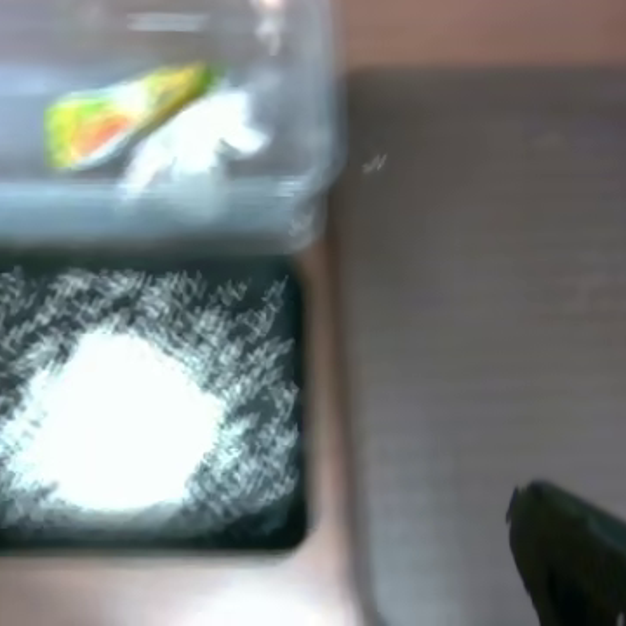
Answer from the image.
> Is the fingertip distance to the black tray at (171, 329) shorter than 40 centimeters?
Yes.
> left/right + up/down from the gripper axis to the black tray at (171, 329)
4.9 centimeters to the left and 10.8 centimeters down.
